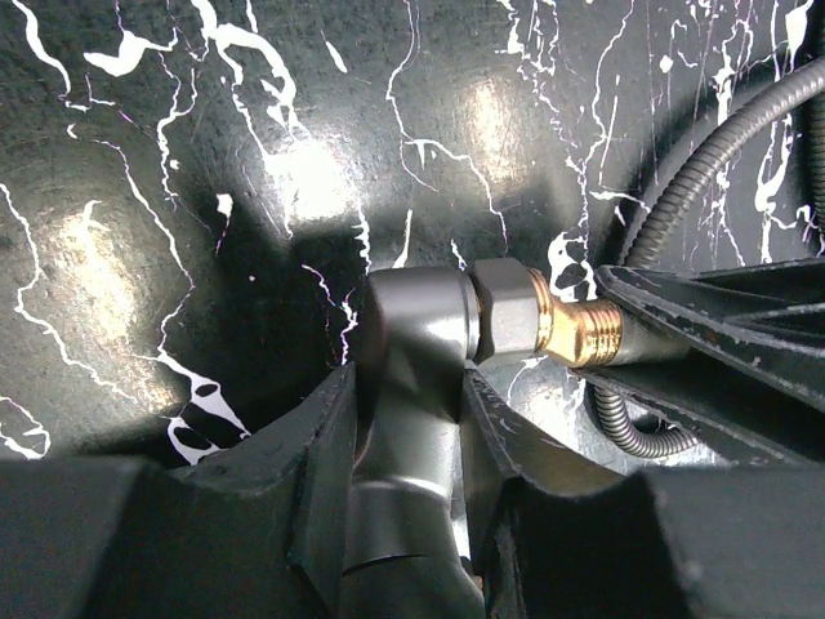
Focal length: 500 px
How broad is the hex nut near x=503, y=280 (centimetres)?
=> Approximately 1.5cm
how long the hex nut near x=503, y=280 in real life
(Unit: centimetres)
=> Approximately 2.8cm
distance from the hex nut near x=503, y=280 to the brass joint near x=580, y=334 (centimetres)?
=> Approximately 3.0cm
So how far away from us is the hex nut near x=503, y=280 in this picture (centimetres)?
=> Approximately 13.4cm
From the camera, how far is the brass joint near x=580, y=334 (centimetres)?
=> Approximately 14.3cm
